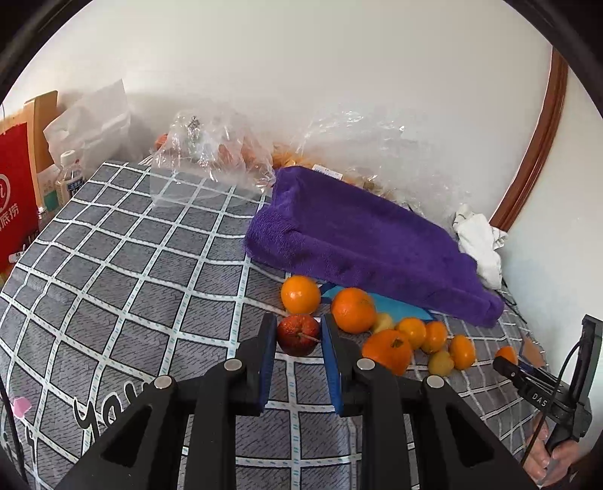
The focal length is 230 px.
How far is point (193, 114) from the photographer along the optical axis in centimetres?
29.3

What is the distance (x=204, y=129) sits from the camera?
0.292m

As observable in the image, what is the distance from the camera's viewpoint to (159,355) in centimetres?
12.3

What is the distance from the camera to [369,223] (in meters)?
0.364

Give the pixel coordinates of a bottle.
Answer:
[70,177]

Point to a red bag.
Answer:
(13, 196)

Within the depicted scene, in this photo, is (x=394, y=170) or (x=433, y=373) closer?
(x=433, y=373)

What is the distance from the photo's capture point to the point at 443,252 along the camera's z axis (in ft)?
1.271

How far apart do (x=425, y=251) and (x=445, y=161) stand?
0.313 m

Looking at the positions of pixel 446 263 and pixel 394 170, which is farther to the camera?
pixel 394 170

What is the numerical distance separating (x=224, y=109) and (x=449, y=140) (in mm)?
547

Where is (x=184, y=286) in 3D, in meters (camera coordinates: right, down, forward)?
(-0.091, 0.020, 0.169)

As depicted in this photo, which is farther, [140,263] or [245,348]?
[140,263]

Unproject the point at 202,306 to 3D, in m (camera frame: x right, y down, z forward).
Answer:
(-0.073, 0.034, 0.163)

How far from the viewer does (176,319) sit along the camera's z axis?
147 mm

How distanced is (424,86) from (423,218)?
0.323 meters

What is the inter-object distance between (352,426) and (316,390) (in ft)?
0.122

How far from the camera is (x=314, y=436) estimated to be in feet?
0.375

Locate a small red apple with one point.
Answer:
[299,334]

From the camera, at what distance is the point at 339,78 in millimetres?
365
